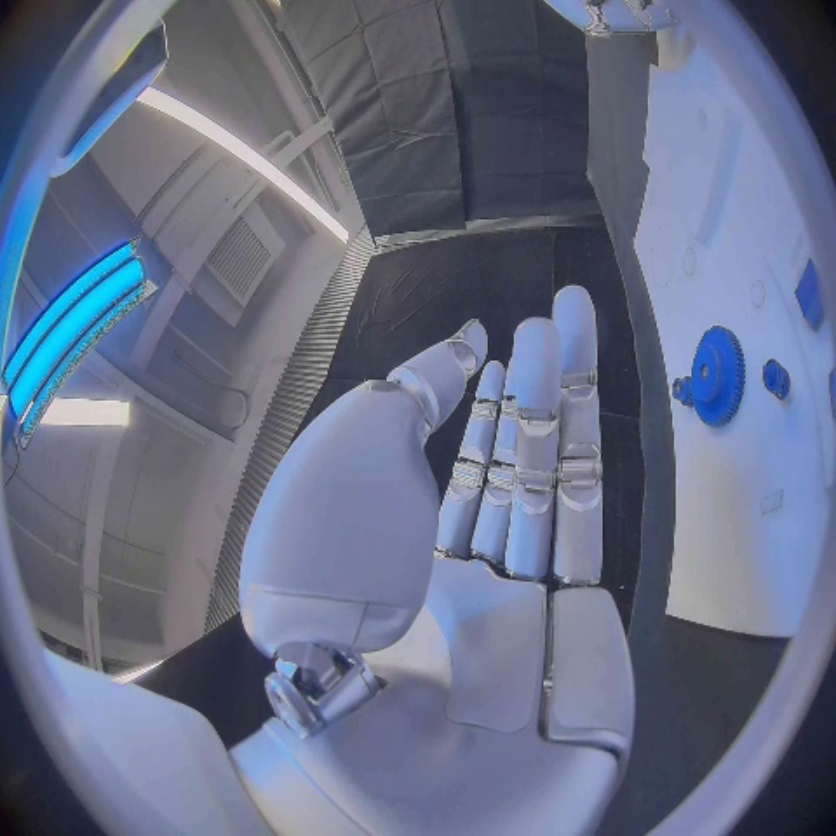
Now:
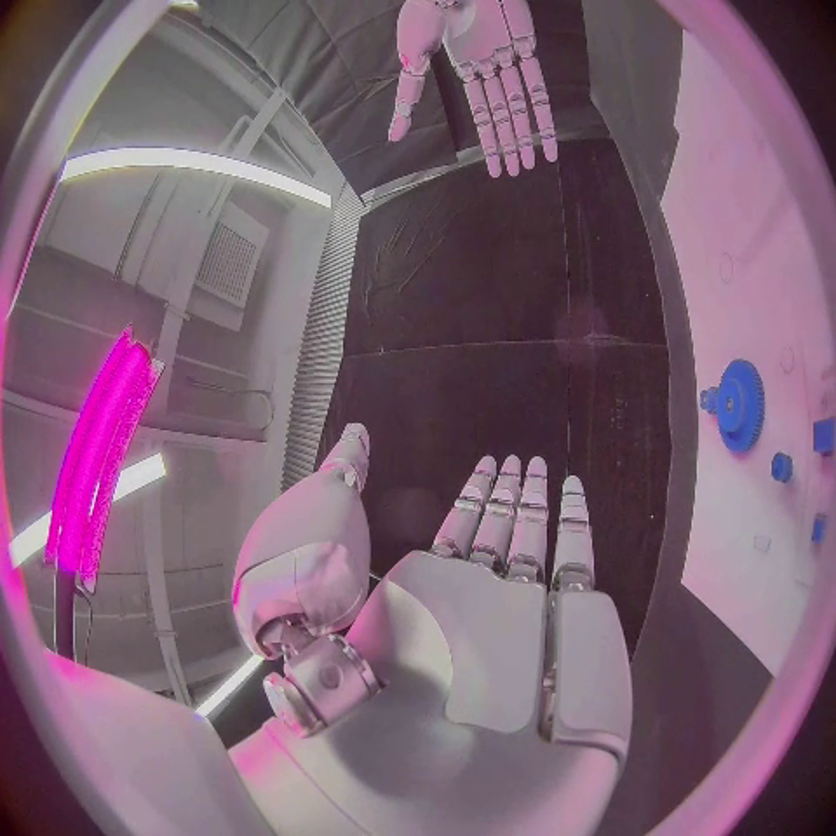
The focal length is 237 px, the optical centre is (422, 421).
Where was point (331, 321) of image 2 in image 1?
[322, 343]
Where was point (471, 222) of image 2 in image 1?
[468, 282]
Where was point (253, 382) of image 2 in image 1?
[235, 381]
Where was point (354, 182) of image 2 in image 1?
[371, 223]
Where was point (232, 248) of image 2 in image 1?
[248, 246]
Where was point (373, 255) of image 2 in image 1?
[374, 293]
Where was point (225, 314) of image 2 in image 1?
[225, 305]
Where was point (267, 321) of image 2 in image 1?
[263, 328]
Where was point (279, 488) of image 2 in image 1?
[235, 493]
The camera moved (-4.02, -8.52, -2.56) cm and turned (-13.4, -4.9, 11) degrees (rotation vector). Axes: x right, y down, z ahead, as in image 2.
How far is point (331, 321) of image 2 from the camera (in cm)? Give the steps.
Match in image 1: (322, 343)
Lens distortion: too large to triangulate
Estimated depth ≈ 121.9 cm
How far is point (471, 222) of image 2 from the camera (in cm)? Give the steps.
Match in image 1: (468, 282)
Lens distortion: too large to triangulate
Estimated depth ≈ 85.7 cm
